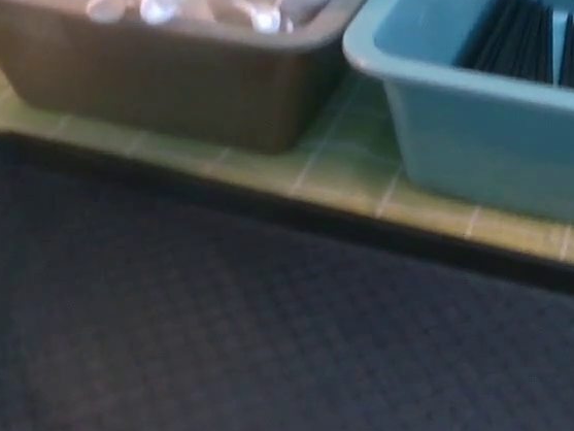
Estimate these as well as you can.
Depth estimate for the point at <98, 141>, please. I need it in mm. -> 529 millimetres
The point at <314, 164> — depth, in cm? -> 50.2 centimetres
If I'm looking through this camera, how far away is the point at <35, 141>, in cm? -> 51.1 centimetres
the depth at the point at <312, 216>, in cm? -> 45.0 centimetres
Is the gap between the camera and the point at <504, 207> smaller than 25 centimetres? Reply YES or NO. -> NO
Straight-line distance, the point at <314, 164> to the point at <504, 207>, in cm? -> 10.6 centimetres
